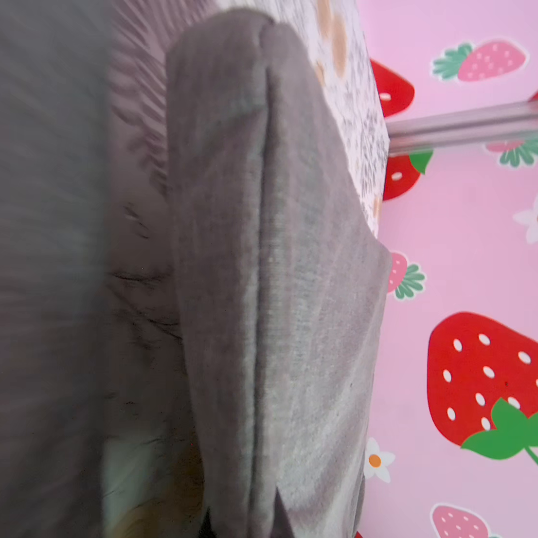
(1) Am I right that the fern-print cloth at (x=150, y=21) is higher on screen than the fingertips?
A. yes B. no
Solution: A
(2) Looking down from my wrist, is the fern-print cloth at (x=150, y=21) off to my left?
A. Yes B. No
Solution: A
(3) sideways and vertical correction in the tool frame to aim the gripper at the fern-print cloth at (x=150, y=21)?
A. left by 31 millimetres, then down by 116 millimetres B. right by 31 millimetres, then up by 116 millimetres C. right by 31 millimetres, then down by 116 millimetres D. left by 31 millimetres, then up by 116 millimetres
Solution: D
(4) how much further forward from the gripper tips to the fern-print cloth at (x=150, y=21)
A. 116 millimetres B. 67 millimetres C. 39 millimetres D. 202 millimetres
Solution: B
